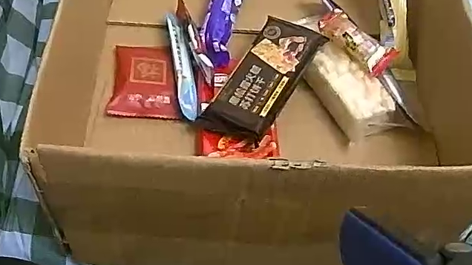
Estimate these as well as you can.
Turn this picture upside down. Is the dark brown bar then on the right or left of the red square sachet near (141, 79)?
Left.
If a marble started at the red square sachet near (141, 79) and rolled straight toward the left edge of the photo, would it cross the photo's centre line?
No.
Which side of the photo, bottom or top, should a crop start from so that the purple packet near (228, 5) disappears before the red square sachet near (141, 79)?
Top.
